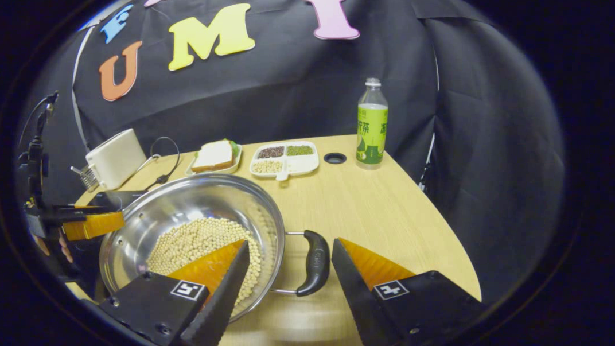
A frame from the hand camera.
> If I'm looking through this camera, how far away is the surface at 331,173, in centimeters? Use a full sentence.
The surface at 331,173 appears at a camera distance of 38.7 cm.
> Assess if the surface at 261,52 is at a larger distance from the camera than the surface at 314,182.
yes
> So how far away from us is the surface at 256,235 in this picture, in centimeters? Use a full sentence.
Relative to the camera, the surface at 256,235 sits at a depth of 22.7 cm.
